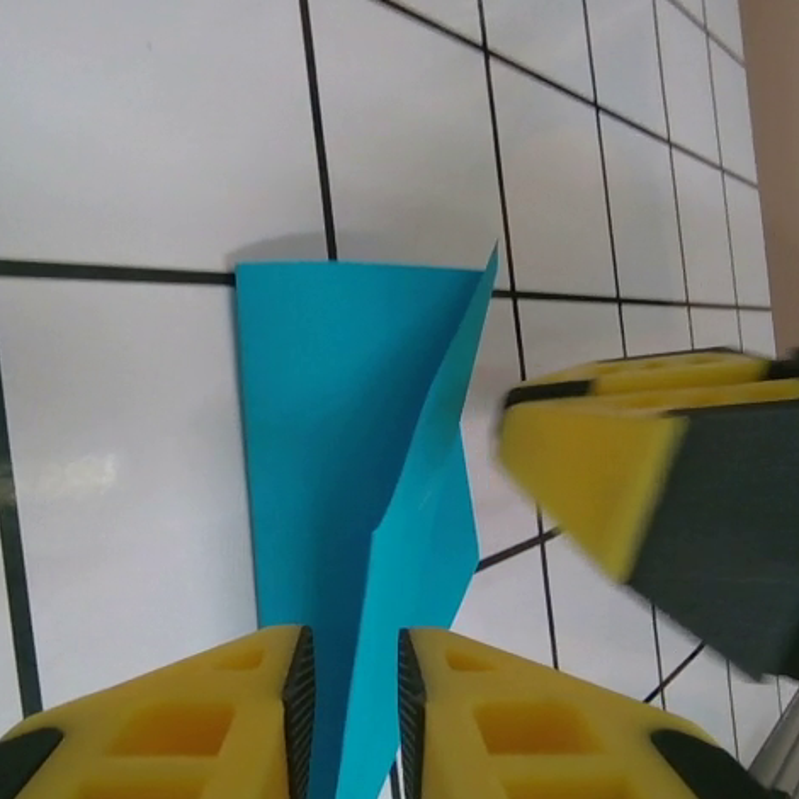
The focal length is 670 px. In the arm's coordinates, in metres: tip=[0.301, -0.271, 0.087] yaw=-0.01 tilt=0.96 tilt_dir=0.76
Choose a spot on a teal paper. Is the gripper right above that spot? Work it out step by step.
Teal paper: pixel (356, 349)
Where the gripper would land: (104, 601)
Error right in the picture ≈ 0.060 m
Error up in the picture ≈ 0.065 m
Picture right, in the arm's axes = (cos(yaw), sin(yaw)) = (cos(-0.01), sin(-0.01)) = (1.000, -0.010)
Picture up, in the arm's axes = (-sin(yaw), cos(yaw)) = (0.010, 1.000)
Move = error right · picture right + error up · picture up = 0.060 · (1.000, -0.010) + 0.065 · (0.010, 1.000) = (0.061, 0.064) m
Target = tip + move = (0.301, -0.271) + (0.061, 0.064) = (0.362, -0.207) m
Length of the move = √(0.061² + 0.064²) = 0.088 m
Lined up (within 0.02 m)? 0.088 ≥ 0.02, so no
